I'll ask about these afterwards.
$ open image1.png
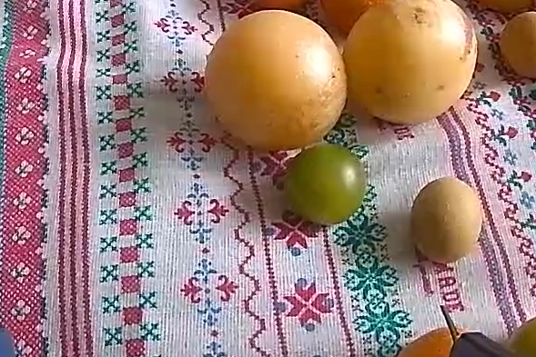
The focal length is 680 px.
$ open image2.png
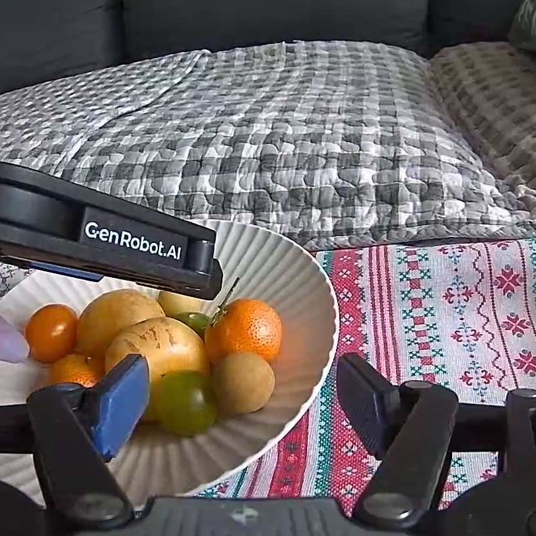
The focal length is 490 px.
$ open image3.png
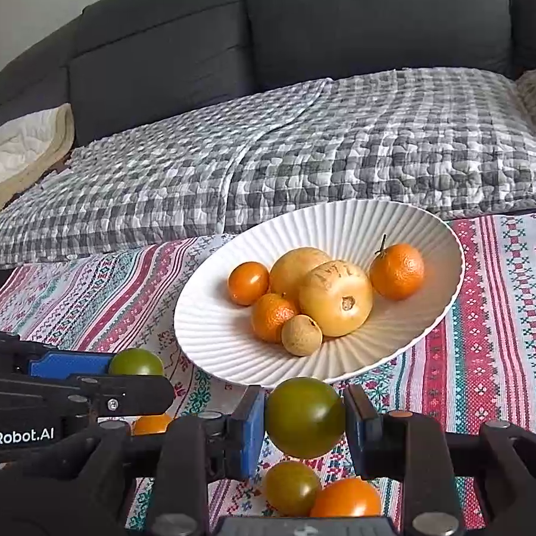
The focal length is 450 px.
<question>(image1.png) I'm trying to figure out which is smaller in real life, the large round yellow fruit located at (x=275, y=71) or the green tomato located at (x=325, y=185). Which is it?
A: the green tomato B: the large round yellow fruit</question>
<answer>A</answer>
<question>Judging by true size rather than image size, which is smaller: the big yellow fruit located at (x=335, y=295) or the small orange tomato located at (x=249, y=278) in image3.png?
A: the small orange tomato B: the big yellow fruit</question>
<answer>A</answer>
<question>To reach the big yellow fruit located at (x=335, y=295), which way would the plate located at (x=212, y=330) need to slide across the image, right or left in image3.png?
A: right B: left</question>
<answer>A</answer>
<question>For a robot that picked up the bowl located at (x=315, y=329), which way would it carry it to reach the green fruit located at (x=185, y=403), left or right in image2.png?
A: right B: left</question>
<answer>B</answer>
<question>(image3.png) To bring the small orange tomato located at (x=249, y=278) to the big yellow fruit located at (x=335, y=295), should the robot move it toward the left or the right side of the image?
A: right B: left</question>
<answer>A</answer>
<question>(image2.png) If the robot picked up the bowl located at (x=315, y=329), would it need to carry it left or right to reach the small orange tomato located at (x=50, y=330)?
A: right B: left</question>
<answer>B</answer>
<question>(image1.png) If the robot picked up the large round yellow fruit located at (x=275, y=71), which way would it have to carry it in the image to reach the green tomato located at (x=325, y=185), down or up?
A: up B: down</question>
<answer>B</answer>
